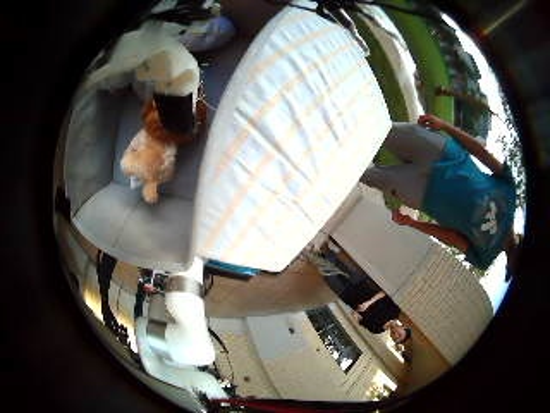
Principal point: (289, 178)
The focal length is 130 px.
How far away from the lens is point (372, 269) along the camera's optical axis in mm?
1148

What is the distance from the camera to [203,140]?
0.180 metres

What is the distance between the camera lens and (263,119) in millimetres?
221

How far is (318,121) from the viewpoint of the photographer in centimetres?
26.5

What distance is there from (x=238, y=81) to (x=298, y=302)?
3.665 metres

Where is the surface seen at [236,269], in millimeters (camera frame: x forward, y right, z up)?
(428, -191, -303)

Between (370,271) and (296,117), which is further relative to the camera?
(370,271)

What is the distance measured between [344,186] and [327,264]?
451 millimetres

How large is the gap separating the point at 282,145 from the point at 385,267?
165.7 centimetres

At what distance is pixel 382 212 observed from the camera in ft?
4.661

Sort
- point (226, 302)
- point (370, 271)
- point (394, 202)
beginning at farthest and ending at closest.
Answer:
1. point (394, 202)
2. point (226, 302)
3. point (370, 271)

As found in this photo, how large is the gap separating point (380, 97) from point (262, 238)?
0.584m

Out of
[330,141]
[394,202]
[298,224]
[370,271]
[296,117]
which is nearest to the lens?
[296,117]

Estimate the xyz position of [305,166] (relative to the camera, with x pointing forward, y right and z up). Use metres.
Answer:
(0.297, 0.044, 0.055)

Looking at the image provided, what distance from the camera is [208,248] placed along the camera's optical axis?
10.90 inches

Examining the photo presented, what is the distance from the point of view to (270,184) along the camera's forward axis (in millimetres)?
280

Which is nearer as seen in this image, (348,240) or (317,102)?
(317,102)

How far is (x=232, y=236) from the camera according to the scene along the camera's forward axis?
0.291m

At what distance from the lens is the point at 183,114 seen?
0.146 meters

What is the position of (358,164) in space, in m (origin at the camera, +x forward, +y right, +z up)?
(0.376, 0.230, 0.081)

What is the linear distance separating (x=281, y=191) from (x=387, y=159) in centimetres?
215.6

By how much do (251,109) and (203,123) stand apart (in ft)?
0.285

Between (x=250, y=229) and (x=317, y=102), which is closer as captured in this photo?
(x=317, y=102)
